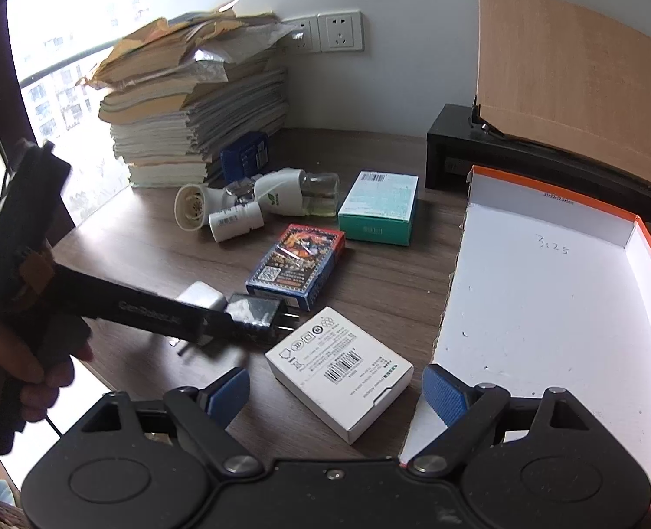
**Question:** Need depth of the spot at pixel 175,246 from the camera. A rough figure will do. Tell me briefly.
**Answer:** 362 mm from the camera.

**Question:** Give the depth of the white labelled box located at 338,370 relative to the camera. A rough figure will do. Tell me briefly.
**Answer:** Its depth is about 188 mm.

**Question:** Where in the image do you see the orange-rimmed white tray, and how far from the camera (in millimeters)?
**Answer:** 550,313, 224 mm

